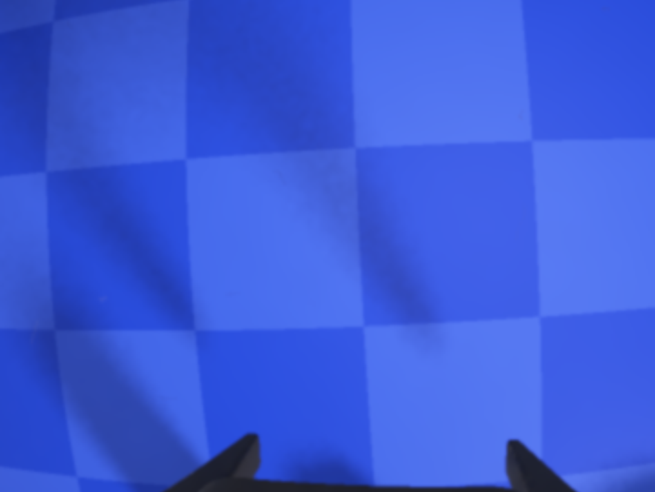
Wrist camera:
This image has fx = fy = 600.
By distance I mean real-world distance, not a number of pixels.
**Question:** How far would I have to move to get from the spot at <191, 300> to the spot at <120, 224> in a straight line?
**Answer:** approximately 3.2 cm

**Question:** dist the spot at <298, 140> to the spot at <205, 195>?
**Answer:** approximately 3.2 cm

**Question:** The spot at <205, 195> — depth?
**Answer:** approximately 17.5 cm

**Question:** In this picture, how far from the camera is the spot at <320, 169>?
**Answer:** approximately 17.0 cm

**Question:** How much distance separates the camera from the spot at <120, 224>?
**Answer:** approximately 17.9 cm

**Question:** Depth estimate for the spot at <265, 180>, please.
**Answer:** approximately 17.2 cm

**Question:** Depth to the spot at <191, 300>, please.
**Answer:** approximately 17.6 cm

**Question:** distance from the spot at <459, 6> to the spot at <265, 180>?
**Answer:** approximately 7.6 cm

